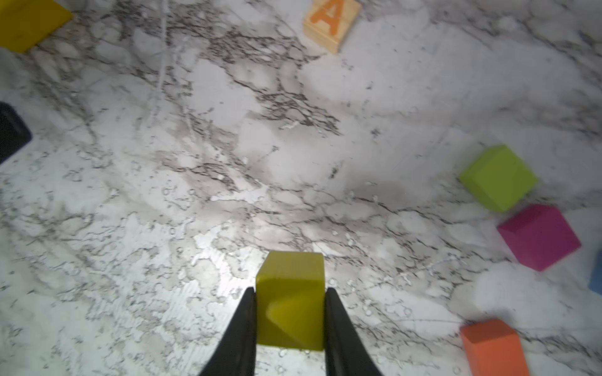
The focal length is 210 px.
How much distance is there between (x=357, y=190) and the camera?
0.524 ft

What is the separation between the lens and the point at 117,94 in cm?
17.5

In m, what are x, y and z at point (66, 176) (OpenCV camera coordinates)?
(-0.194, -0.003, 0.180)

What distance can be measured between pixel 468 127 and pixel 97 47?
300mm

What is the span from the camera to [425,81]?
15.4 cm

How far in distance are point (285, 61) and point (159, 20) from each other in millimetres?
109

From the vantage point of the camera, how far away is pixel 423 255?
0.514ft

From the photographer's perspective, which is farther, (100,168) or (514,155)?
(100,168)

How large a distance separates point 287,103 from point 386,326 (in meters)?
0.177

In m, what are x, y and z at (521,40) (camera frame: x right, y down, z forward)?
(0.162, -0.093, 0.148)

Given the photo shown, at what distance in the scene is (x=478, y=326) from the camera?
5.99 inches

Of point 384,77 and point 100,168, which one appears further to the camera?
point 100,168

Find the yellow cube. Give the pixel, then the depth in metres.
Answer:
[290, 299], 0.086 metres

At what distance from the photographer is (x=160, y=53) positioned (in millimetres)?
171

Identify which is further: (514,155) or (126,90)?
(126,90)

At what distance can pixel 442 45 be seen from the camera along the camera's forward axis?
15.3 centimetres

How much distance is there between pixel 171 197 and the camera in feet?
0.566

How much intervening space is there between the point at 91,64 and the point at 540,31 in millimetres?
344
